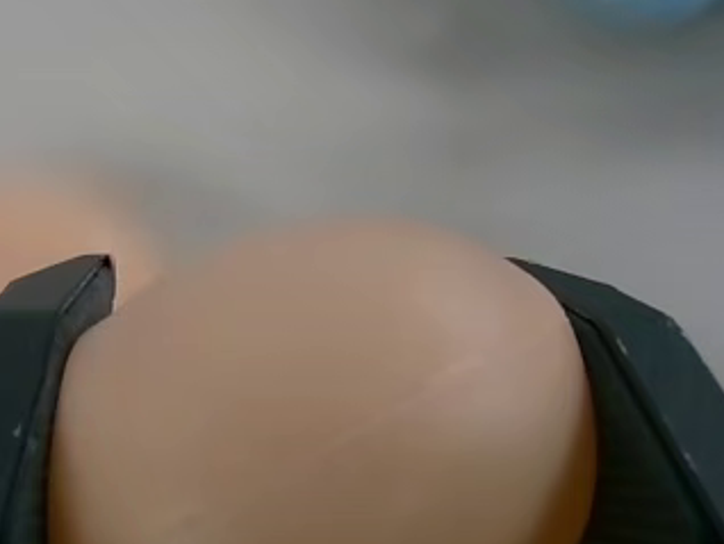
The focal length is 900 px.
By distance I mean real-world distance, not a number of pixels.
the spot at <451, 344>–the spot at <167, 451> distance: 2.3 cm
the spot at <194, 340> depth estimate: 7.2 cm
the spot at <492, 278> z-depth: 7.9 cm
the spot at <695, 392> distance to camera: 7.3 cm
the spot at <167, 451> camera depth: 6.6 cm
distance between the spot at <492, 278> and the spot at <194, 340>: 2.6 cm
